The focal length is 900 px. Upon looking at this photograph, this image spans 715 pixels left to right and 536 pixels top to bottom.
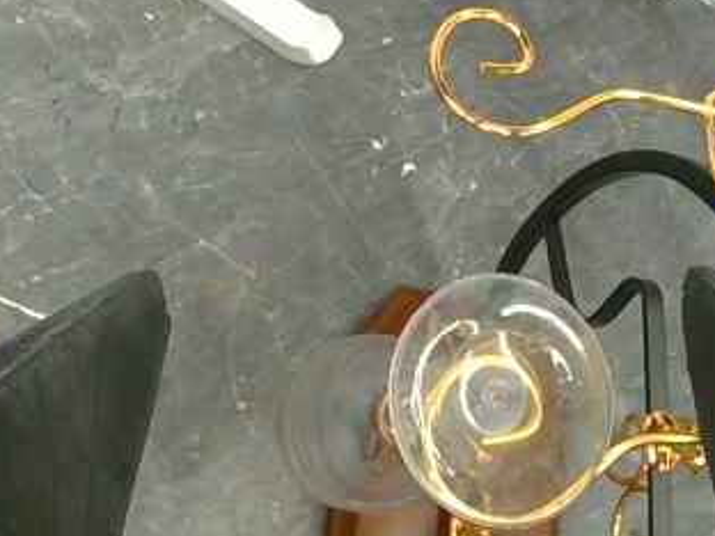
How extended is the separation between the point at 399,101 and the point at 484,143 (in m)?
0.064

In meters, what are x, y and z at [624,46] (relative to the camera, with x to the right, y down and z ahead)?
(0.200, -0.165, 0.643)

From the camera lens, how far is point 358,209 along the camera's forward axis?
1.812 feet

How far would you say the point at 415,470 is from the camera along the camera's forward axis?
9.72 inches

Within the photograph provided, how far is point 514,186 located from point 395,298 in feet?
0.395

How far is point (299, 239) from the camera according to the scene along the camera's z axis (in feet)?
1.762

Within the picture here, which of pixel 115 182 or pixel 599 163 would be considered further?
pixel 115 182

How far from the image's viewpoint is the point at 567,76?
0.621 meters

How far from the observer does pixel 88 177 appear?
0.508m

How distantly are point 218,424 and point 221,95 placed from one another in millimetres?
192

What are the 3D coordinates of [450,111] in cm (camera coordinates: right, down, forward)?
(6.2, -10.5, 58.6)

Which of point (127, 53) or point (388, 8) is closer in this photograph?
point (127, 53)

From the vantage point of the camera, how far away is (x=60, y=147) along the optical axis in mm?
507

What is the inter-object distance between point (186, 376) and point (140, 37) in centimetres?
20.1

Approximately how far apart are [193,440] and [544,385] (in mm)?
280

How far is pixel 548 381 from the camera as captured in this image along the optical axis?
0.261 metres

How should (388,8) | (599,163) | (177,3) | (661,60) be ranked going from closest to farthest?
(599,163) → (177,3) → (388,8) → (661,60)

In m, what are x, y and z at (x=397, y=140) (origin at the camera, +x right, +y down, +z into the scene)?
(0.026, -0.082, 0.570)

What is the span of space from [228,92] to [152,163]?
0.064 m

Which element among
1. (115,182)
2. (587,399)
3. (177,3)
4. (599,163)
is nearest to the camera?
(587,399)

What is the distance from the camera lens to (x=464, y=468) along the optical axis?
0.251 meters

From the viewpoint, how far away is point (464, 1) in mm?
609

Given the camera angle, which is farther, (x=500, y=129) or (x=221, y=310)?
(x=500, y=129)
